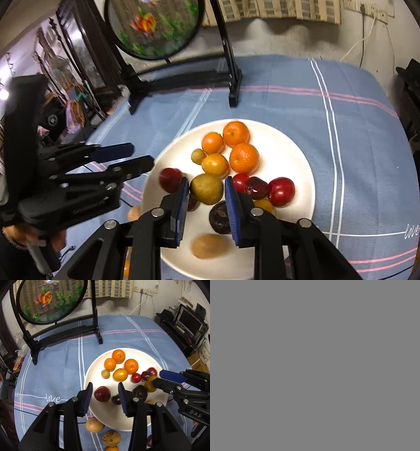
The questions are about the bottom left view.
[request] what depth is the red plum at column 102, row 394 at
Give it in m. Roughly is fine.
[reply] 0.18 m.
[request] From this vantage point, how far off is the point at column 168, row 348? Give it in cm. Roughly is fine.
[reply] 30 cm.
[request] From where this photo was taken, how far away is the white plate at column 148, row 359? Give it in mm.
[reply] 254 mm.
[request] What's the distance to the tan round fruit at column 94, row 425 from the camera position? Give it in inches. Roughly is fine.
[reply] 6 in.
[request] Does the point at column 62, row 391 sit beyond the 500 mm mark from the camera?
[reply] No.
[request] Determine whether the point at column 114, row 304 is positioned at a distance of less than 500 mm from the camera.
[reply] No.
